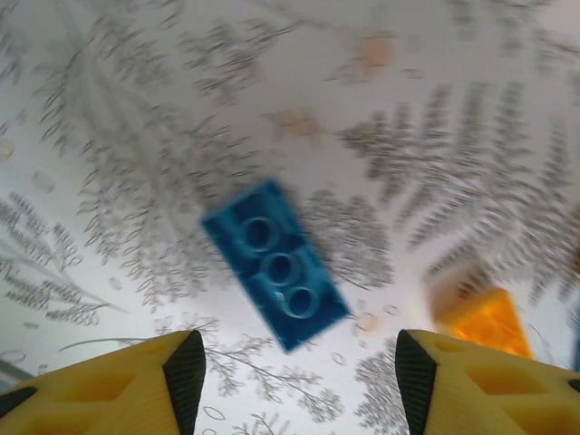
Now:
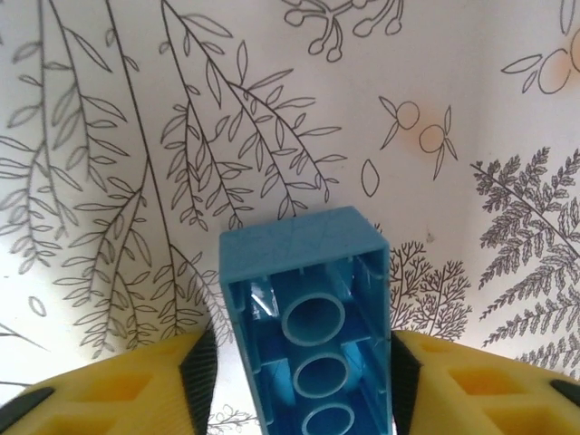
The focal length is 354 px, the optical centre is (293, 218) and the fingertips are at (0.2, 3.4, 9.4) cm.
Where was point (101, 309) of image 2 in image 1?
[149, 278]
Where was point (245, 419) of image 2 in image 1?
[260, 343]
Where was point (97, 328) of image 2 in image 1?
[149, 291]
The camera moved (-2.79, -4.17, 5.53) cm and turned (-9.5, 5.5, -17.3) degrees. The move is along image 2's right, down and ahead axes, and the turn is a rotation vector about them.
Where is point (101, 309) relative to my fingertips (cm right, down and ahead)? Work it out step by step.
Same point in image 1: (149, 278)
Lens distortion: small
With the camera's turn undone = (149, 278) rotated by (9.5, -5.5, 17.3) degrees = (106, 168)
Parallax in y = 168 - 309 = -141 px
Pixels from centre = 168 - 218 = -50 px
Depth = (focal length * move down - pixels from centre * move ahead) / parallax = (354 * (-4.17) - (-50) * 5.53) / (-141) = (-1476.18 - (-276.5)) / (-141) = -1199.68 / (-141) = 8.5 cm
Right of the camera = (x - centre x) * depth / focal length = (101 - 293) * 8.5 / 354 = -4.6 cm
Down from the camera = (y - centre y) * depth / focal length = (309 - 218) * 8.5 / 354 = 2.2 cm
From the fingertips = (right, down, depth) - fingertips = (-4.6, 2.2, 8.5) - (0.2, 3.4, 9.4) = (-4.8, -1.2, -0.9) cm
Between the fingers? maybe
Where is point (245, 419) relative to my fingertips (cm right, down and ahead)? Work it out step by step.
Same point in image 1: (260, 343)
Lens distortion: small
With the camera's turn undone = (260, 343) rotated by (9.5, -5.5, 17.3) degrees = (201, 263)
Parallax in y = 263 - 419 = -156 px
Pixels from centre = 263 - 218 = 45 px
Depth = (focal length * move down - pixels from centre * move ahead) / parallax = (354 * (-4.17) - 45 * 5.53) / (-156) = (-1476.18 - 248.85) / (-156) = -1725.03 / (-156) = 11.1 cm
Right of the camera = (x - centre x) * depth / focal length = (245 - 293) * 11.1 / 354 = -1.5 cm
Down from the camera = (y - centre y) * depth / focal length = (419 - 218) * 11.1 / 354 = 6.3 cm
From the fingertips = (right, down, depth) - fingertips = (-1.5, 6.3, 11.1) - (0.2, 3.4, 9.4) = (-1.7, 2.9, 1.7) cm
Between the fingers? no
